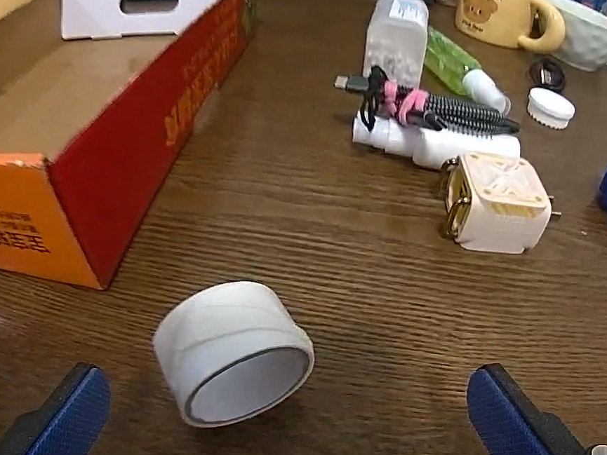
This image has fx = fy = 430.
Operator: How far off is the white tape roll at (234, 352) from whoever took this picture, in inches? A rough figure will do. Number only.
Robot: 4
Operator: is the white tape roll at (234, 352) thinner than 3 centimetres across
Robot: No
